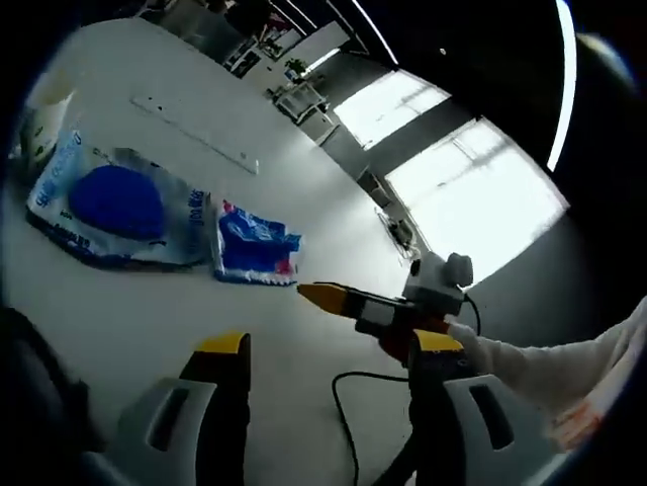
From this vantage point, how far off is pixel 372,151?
10 feet
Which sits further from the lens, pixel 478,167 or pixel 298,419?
pixel 478,167
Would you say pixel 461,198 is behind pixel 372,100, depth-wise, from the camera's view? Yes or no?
no
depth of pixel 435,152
8 feet
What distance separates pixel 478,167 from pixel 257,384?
9 feet
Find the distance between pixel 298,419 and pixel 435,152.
10 feet
